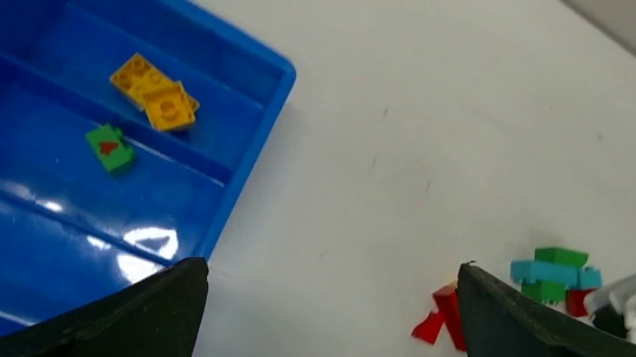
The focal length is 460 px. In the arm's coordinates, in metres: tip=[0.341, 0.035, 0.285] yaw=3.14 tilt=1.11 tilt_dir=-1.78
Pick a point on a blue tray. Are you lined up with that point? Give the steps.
Blue tray: at (67, 233)
Going straight down, the gripper lands at: (223, 293)
Gap right in the image ≈ -0.121 m
Gap up in the image ≈ 0.044 m
Image right, in the arm's axes = (cos(yaw), sin(yaw)) = (cos(3.14), sin(3.14)) = (-1.000, 0.002)
Image up, in the arm's axes = (-sin(yaw), cos(yaw)) = (-0.002, -1.000)
Move = gap right × image right + gap up × image up = -0.121 × (-1.000, 0.002) + 0.044 × (-0.002, -1.000) = (0.121, -0.044) m
Target = tip + move = (0.341, 0.035) + (0.121, -0.044) = (0.462, -0.009) m
Length of the move = √(0.121² + (-0.044)²) = 0.129 m
Lined up (within 0.02 m)? 0.129 ≥ 0.02, so no
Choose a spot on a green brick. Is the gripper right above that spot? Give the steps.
Green brick: at (544, 291)
Going straight down, the gripper lands at: (223, 293)
Gap right in the image ≈ 0.320 m
Gap up in the image ≈ 0.008 m
Image right, in the arm's axes = (cos(yaw), sin(yaw)) = (cos(3.14), sin(3.14)) = (-1.000, 0.002)
Image up, in the arm's axes = (-sin(yaw), cos(yaw)) = (-0.002, -1.000)
Move = gap right × image right + gap up × image up = 0.320 × (-1.000, 0.002) + 0.008 × (-0.002, -1.000) = (-0.320, -0.007) m
Target = tip + move = (0.341, 0.035) + (-0.320, -0.007) = (0.021, 0.028) m
Length of the move = √((-0.320)² + (-0.007)²) = 0.320 m
Lined up (within 0.02 m)? 0.320 ≥ 0.02, so no
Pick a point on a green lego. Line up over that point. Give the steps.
Green lego: at (111, 150)
Going straight down, the gripper lands at: (223, 293)
Gap right in the image ≈ -0.093 m
Gap up in the image ≈ 0.102 m
Image right, in the arm's axes = (cos(yaw), sin(yaw)) = (cos(3.14), sin(3.14)) = (-1.000, 0.002)
Image up, in the arm's axes = (-sin(yaw), cos(yaw)) = (-0.002, -1.000)
Move = gap right × image right + gap up × image up = -0.093 × (-1.000, 0.002) + 0.102 × (-0.002, -1.000) = (0.093, -0.102) m
Target = tip + move = (0.341, 0.035) + (0.093, -0.102) = (0.434, -0.067) m
Length of the move = √(0.093² + (-0.102)²) = 0.138 m
Lined up before the move (within 0.02 m)? 0.138 ≥ 0.02, so no
